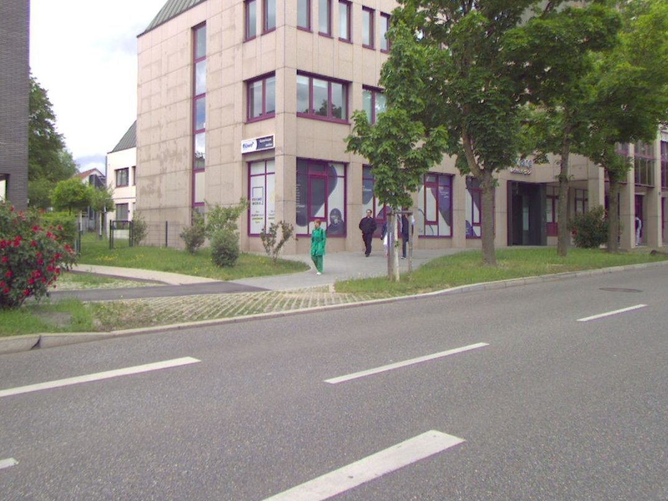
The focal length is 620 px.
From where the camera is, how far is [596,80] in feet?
79.8

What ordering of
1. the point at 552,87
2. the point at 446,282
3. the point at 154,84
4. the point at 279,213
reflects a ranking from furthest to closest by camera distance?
1. the point at 154,84
2. the point at 279,213
3. the point at 552,87
4. the point at 446,282

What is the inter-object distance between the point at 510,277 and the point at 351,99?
12.7m

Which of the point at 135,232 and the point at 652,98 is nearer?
the point at 652,98

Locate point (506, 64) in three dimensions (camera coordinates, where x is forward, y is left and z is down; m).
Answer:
(19.14, -4.97, -5.28)

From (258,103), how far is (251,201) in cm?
553

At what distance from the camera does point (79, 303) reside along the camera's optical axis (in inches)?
374

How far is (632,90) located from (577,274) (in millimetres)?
9181

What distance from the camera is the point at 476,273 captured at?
52.2 ft

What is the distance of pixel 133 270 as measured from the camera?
18.6 metres

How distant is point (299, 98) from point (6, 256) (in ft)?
74.2

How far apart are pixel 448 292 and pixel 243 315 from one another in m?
5.53

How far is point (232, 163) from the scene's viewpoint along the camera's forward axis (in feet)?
84.2

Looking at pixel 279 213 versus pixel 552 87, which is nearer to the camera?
pixel 552 87

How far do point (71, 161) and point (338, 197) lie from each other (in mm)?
52703

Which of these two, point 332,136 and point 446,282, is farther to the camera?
point 332,136

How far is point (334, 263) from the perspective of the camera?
66.9 feet

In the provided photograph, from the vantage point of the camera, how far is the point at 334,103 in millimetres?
28860

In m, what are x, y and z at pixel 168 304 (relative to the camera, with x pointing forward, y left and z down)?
(10.67, 2.91, 0.93)

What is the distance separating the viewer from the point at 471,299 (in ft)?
40.9

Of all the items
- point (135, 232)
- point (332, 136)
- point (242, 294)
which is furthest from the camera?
point (135, 232)

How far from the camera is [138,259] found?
20.8 metres

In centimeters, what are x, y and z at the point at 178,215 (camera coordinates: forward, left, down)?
(2876, 740, -157)
